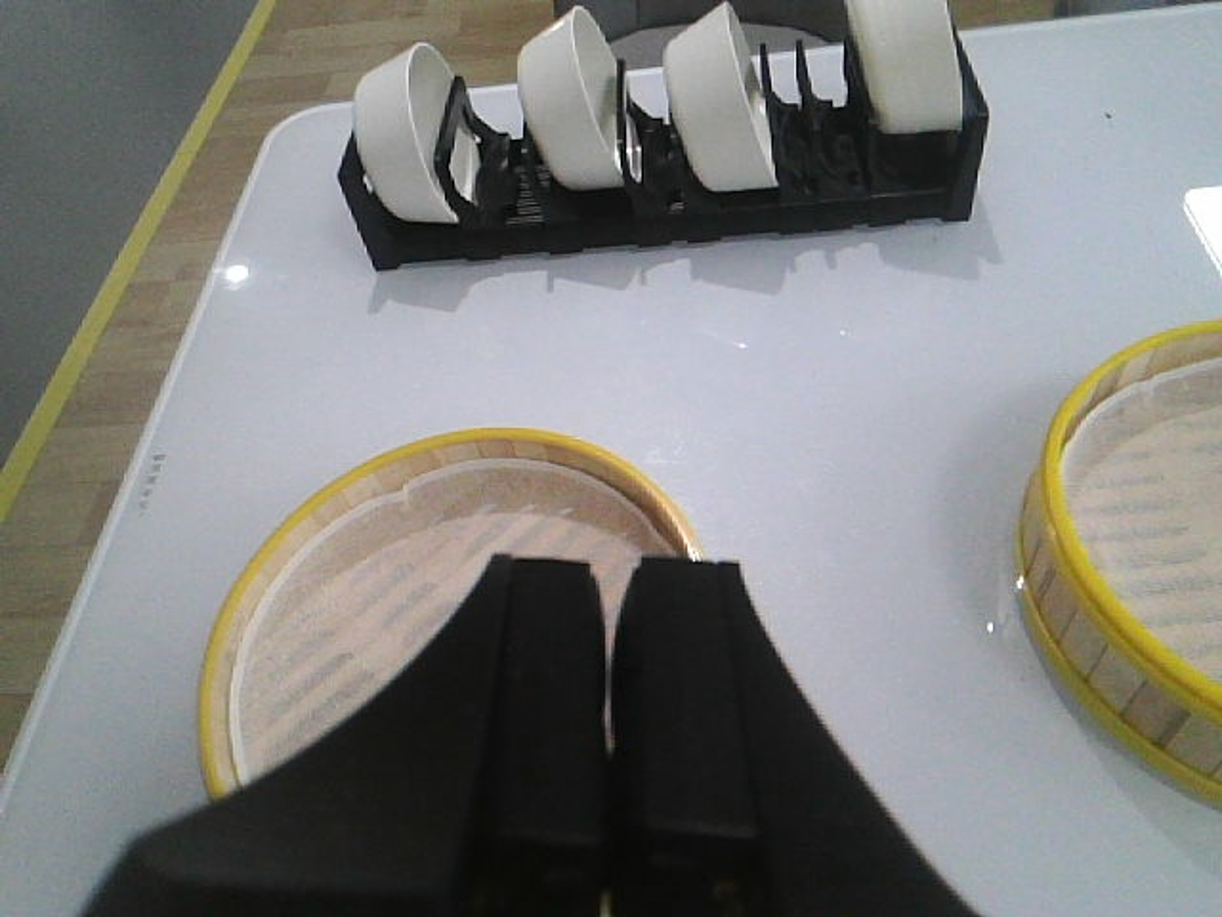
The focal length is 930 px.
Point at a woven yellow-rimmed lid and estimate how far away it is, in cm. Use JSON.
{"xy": [363, 574], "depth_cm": 46.3}
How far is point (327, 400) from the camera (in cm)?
58.3
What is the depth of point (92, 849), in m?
0.421
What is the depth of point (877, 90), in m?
0.568
